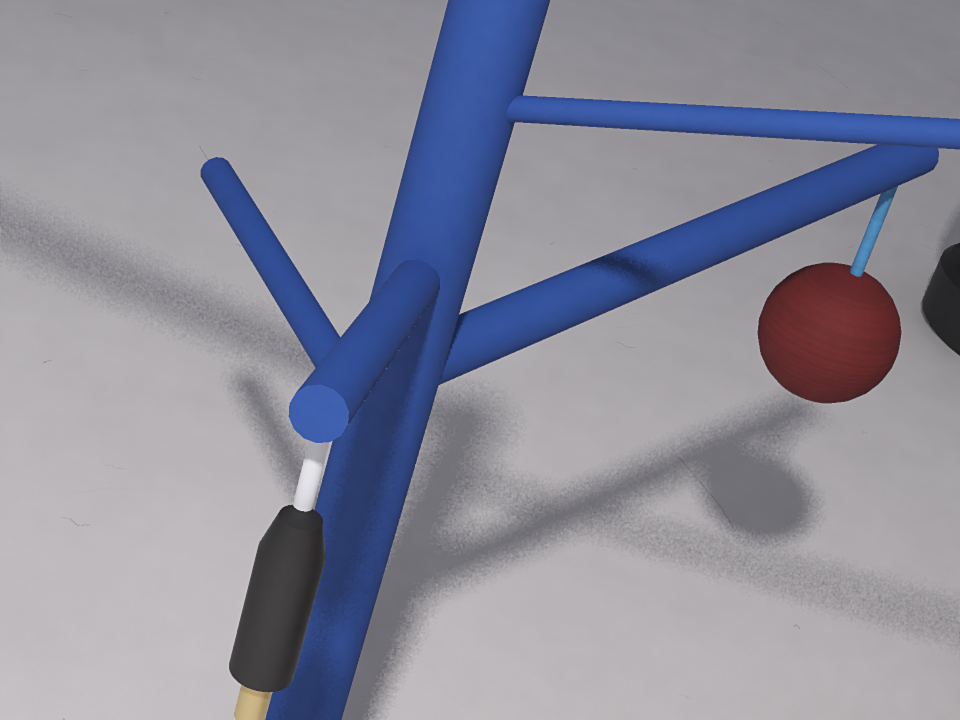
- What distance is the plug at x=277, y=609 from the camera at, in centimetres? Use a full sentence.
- The image puts the plug at x=277, y=609 at a depth of 28.2 cm.
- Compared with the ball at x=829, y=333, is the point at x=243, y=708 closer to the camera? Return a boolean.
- True
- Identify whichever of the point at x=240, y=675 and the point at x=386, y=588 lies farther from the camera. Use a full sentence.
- Between the point at x=240, y=675 and the point at x=386, y=588, the greater distance from the camera belongs to the point at x=386, y=588.
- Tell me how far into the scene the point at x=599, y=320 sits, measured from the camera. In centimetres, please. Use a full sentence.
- The point at x=599, y=320 lies at roughly 82.8 cm from the camera.
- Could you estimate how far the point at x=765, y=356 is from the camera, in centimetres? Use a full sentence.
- The point at x=765, y=356 appears at a camera distance of 48.9 cm.
